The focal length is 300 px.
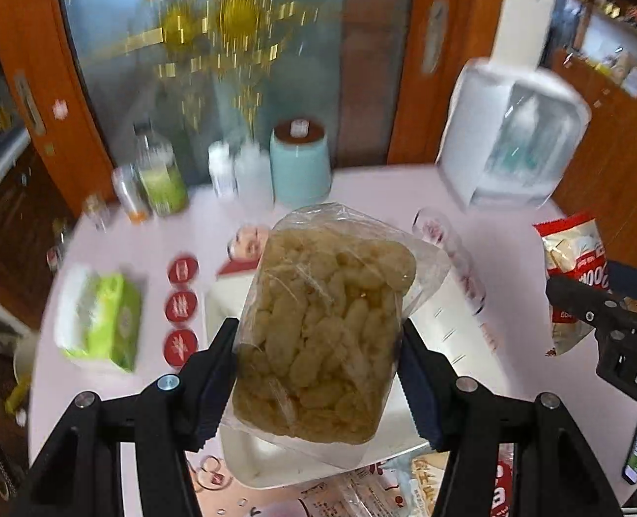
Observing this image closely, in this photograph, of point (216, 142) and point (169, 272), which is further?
point (216, 142)

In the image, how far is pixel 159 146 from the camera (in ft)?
1.401

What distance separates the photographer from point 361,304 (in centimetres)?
9.9

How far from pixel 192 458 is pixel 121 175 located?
0.456 metres

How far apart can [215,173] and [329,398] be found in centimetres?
47.6

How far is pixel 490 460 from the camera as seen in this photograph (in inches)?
1.89

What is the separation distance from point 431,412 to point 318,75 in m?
0.542

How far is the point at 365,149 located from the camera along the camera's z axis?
0.623 metres

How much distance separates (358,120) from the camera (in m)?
0.562

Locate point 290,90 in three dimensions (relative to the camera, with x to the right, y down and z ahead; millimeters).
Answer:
(-49, -300, 482)

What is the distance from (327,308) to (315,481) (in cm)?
28.3

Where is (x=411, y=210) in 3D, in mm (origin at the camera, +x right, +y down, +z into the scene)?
(172, -87, 535)

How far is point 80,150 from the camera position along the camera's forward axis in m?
0.430

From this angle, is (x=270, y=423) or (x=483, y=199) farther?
(x=483, y=199)

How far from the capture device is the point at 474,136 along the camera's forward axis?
1.473ft

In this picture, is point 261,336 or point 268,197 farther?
point 268,197

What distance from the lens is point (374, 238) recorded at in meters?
0.107

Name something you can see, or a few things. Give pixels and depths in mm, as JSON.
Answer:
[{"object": "white tray", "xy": [262, 461], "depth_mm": 290}, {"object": "pale blue canister", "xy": [301, 166], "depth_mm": 467}, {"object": "green tissue box", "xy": [102, 318], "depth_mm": 320}]
